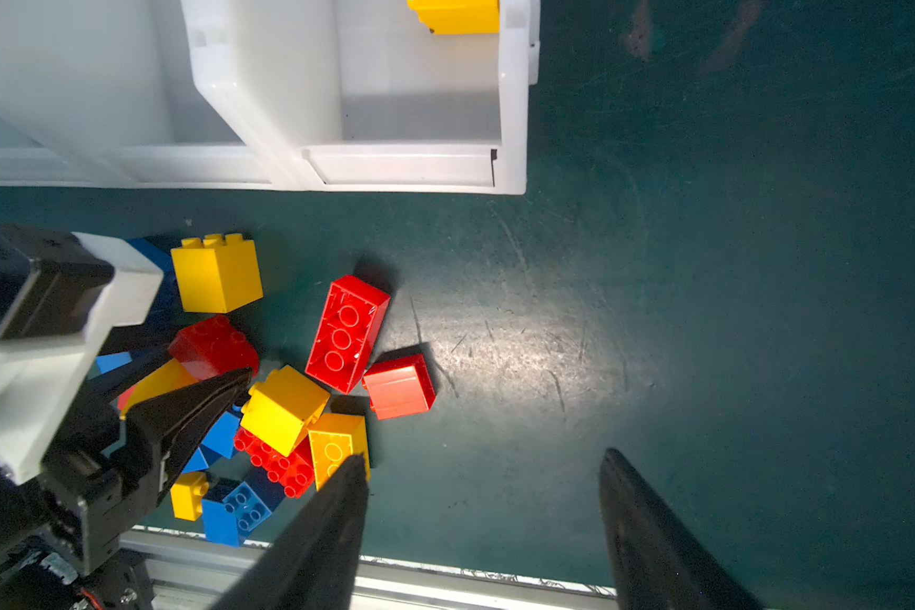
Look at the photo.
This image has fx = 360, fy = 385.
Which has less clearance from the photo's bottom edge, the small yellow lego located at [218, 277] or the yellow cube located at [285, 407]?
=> The yellow cube.
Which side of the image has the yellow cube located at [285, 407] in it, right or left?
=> Left.
